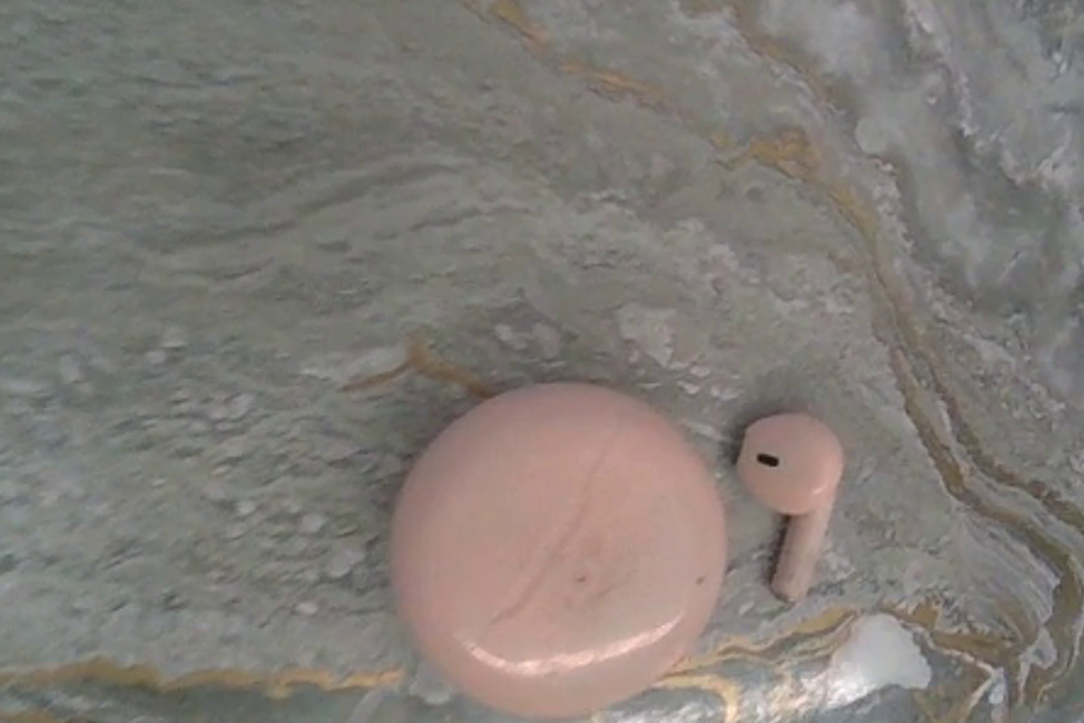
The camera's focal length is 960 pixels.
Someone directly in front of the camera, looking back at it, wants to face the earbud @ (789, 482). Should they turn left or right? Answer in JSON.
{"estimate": "left"}
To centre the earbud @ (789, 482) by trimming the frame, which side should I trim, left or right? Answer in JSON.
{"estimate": "left"}
